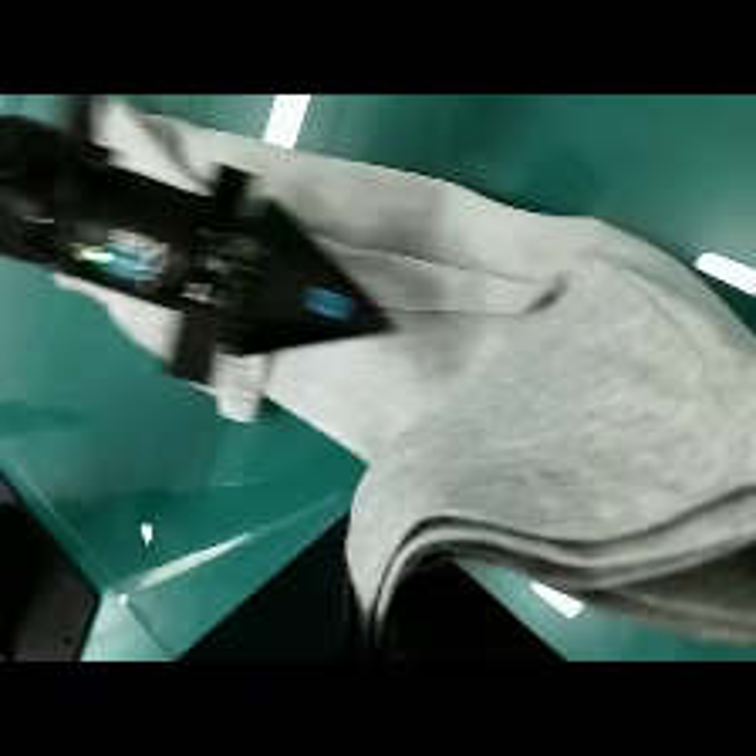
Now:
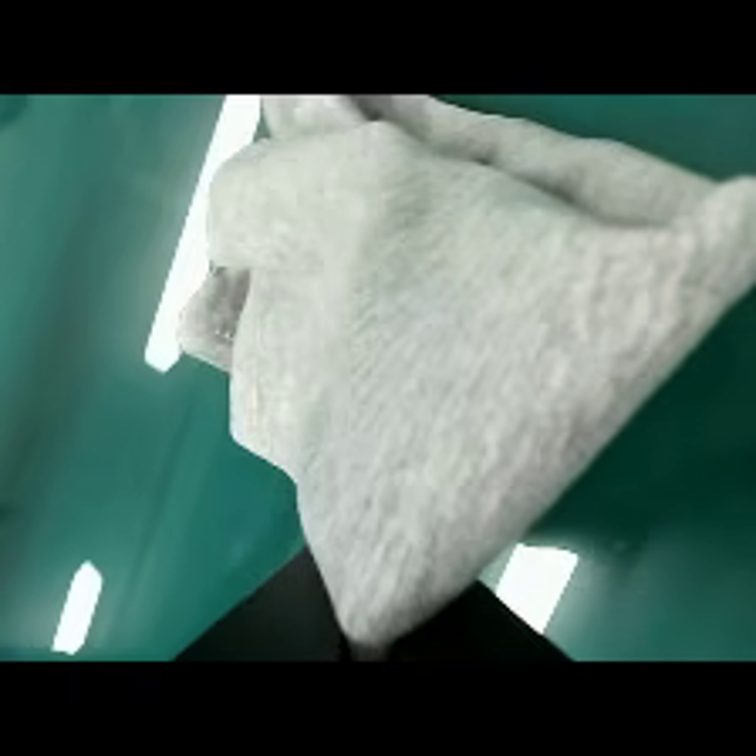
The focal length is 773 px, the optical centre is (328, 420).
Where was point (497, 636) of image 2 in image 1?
on the gripper
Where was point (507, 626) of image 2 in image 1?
on the gripper
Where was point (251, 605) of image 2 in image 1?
on the gripper
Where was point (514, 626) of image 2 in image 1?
on the gripper
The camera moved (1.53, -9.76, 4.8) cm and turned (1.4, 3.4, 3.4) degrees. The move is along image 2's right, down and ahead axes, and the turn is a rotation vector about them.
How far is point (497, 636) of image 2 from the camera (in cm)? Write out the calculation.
In image 1: it moves with the camera, so can't triangulate
Depth by eye: about 10.8 cm
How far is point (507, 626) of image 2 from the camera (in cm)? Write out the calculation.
In image 1: it moves with the camera, so can't triangulate
Depth by eye: about 11.1 cm
